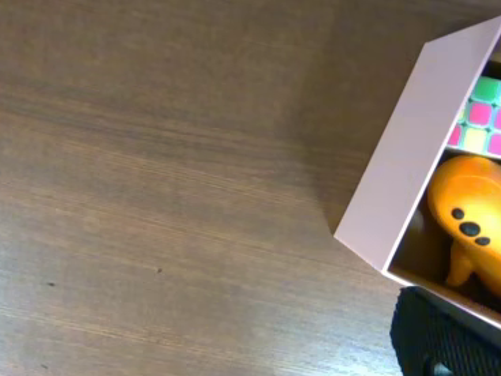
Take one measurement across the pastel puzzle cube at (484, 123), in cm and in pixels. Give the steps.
True size ≈ 5.5 cm
Opposite edges: (477, 152), (495, 80)
Apparent size = sqrt((495 - 477)^2 + (152 - 80)^2) = 74 px
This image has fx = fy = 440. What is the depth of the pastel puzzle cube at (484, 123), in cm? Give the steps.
Depth = focal length * true size / apparent size = 440 * 5.5 / 74 = 32.7 cm
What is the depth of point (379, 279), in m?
0.394
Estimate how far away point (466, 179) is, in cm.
33.0
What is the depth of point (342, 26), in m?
0.383
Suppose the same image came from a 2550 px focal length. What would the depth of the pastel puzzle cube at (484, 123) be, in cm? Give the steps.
Depth = focal length * true size / apparent size = 2550 * 5.5 / 74 = 189.5 cm
